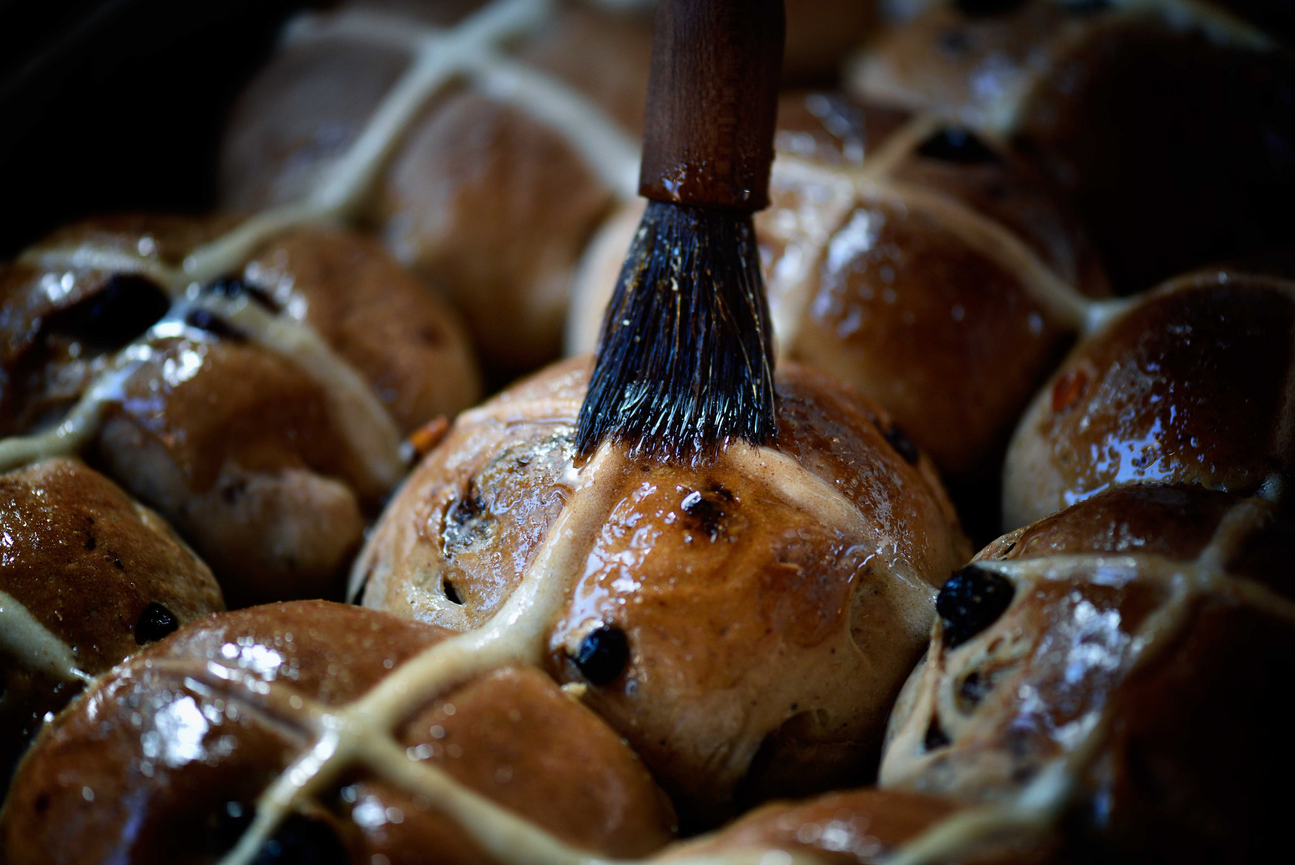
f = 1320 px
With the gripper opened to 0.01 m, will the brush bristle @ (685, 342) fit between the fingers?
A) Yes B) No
B

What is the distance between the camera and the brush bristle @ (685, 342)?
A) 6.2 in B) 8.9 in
A

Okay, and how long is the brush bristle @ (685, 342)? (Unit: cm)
3.0 cm

